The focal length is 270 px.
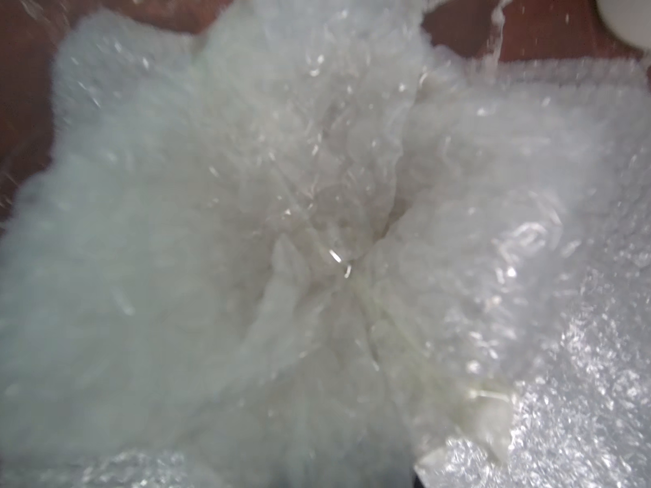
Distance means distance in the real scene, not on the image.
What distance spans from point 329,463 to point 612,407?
221mm

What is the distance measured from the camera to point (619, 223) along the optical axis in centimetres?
17.6

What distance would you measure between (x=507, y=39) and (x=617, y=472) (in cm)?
28.4

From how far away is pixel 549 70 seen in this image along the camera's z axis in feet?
0.60

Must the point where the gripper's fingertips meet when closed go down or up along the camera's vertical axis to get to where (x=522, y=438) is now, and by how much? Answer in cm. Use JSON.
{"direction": "down", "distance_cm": 7.0}

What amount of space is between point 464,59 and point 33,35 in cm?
30.0

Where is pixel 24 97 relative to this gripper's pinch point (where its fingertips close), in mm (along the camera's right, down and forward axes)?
(-211, -144, 103)

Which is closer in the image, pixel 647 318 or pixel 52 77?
pixel 647 318

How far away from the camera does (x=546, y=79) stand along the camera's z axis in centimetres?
18.2

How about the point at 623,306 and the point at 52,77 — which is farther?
the point at 52,77

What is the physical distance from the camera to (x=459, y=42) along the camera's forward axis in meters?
0.19

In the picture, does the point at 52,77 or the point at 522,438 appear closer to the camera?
the point at 522,438

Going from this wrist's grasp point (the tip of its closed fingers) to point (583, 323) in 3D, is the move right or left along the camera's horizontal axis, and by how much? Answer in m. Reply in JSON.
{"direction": "right", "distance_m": 0.169}

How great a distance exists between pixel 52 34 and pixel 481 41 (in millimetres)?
299

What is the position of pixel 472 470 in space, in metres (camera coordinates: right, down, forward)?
(0.097, 0.140, 0.175)

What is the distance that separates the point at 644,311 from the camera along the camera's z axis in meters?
0.17

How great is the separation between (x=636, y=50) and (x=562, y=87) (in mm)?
62

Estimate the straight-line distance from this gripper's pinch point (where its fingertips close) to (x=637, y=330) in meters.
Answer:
0.21

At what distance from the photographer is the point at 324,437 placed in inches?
2.79

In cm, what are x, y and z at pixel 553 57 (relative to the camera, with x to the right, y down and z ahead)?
(16.2, -12.5, 18.3)

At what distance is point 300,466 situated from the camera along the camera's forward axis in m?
0.16

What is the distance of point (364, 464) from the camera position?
0.204 feet

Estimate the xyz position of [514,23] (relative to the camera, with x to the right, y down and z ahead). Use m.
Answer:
(0.136, -0.148, 0.186)

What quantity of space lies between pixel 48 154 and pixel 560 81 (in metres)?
0.35

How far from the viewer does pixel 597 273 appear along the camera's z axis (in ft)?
0.58
